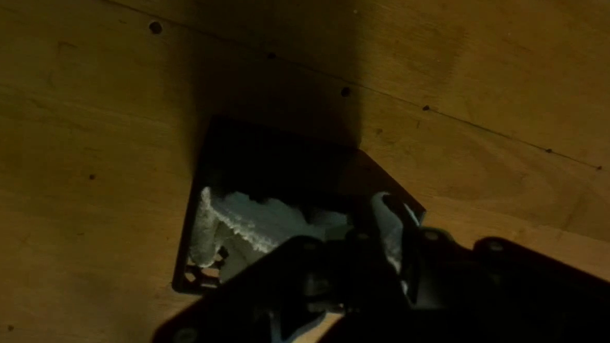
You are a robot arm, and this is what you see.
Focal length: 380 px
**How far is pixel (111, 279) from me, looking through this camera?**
35.1 centimeters.

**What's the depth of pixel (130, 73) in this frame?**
29.5 centimeters.

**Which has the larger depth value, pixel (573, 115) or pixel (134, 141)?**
Pixel (573, 115).

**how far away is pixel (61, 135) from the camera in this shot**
30.2 centimeters.

